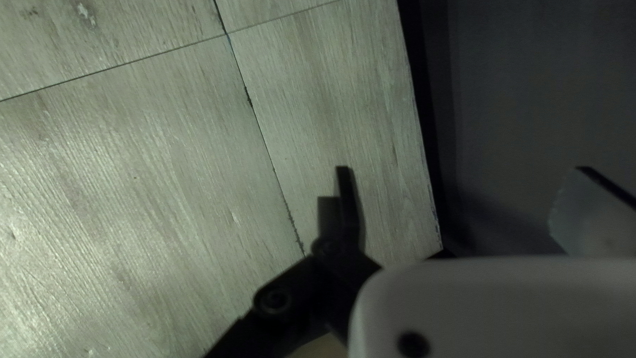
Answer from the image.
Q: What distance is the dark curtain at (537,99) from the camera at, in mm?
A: Close to 316 millimetres.
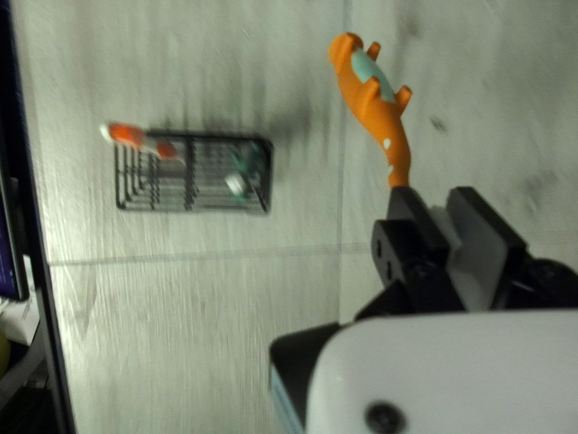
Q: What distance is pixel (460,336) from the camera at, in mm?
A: Close to 81 millimetres.
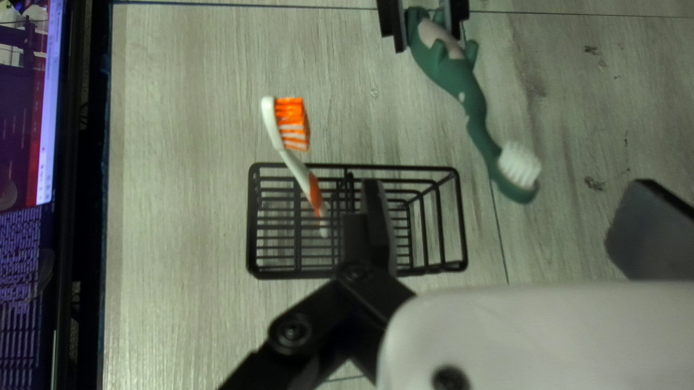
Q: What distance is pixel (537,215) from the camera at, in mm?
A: Close to 358 millimetres.
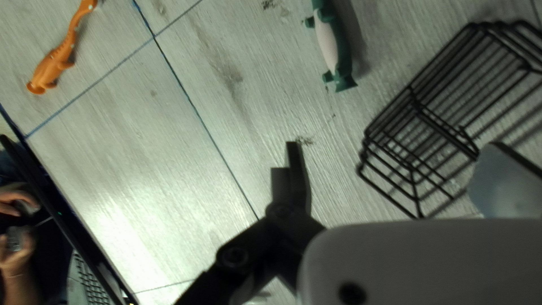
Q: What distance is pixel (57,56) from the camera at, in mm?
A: Close to 367 millimetres.
